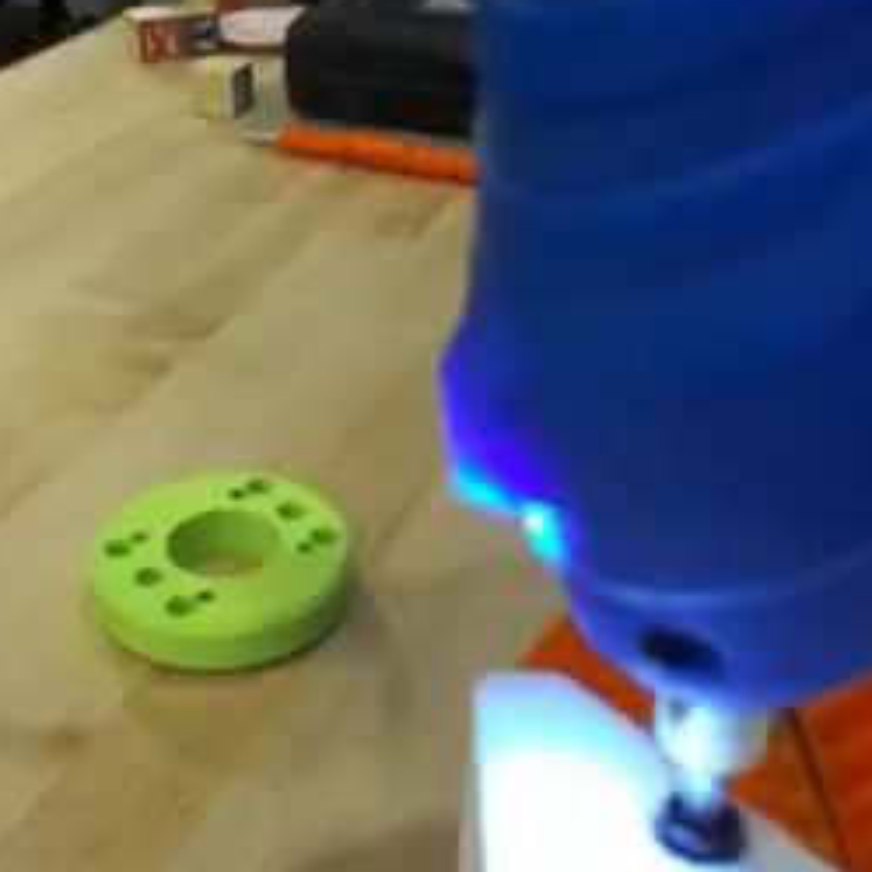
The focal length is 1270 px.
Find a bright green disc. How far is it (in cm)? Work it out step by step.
Position in the image: (225, 551)
Endpoints: (89, 570), (348, 570)
Apparent size = 348 - 89 = 259 px
Real size ≈ 8.5 cm
Depth = focal length · real size / apparent size = 1270 · 8.5 / 259 = 41.7 cm
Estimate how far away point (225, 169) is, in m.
0.754
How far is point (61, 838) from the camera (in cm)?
35.7
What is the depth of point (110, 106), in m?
0.832
